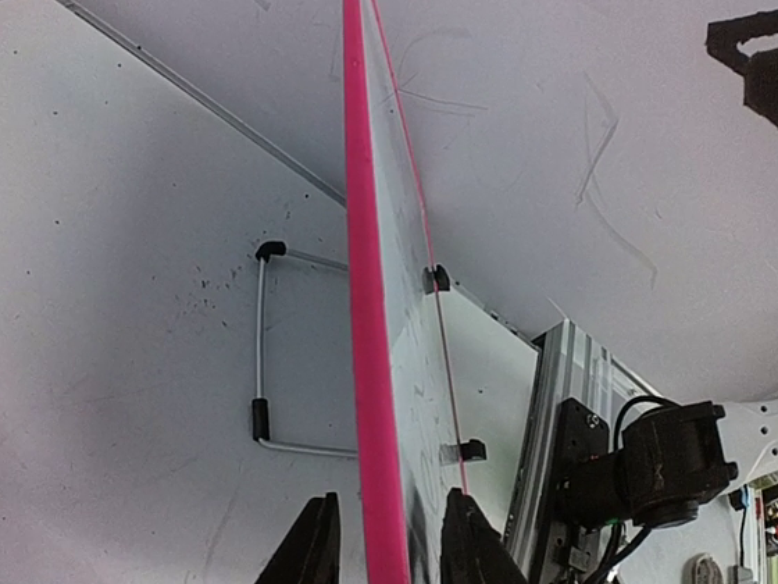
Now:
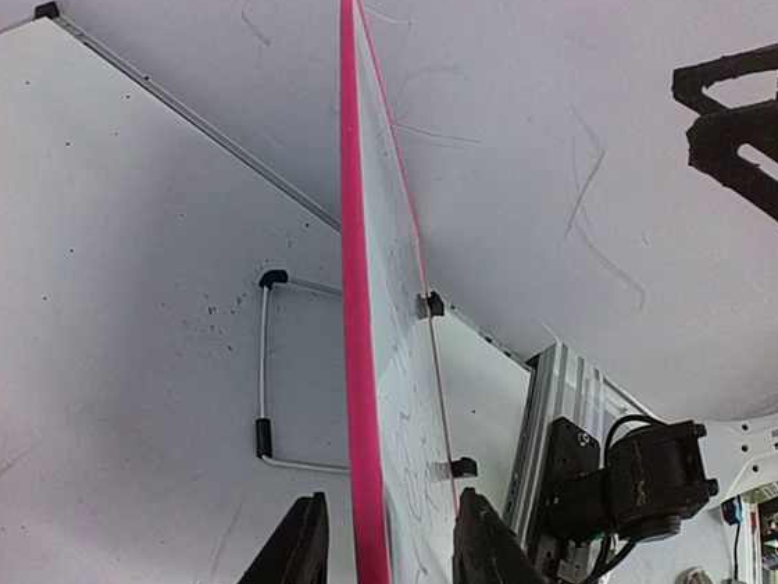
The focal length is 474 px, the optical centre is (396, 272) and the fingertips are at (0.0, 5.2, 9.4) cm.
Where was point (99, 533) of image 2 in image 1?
[85, 523]
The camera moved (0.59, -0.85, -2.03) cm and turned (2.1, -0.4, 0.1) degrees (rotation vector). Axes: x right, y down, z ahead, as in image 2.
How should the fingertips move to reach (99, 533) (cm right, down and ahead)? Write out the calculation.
In image 1: (85, 523)
Lens distortion: too large to triangulate
Depth: about 21.1 cm
Right of the camera: about -17.5 cm
Down from the camera: about 15.3 cm
Offset = (right, down, depth) - fingertips = (-17.5, 15.3, 21.1) - (0.0, 5.2, 9.4) = (-17.5, 10.1, 11.7) cm
Between the fingers? no
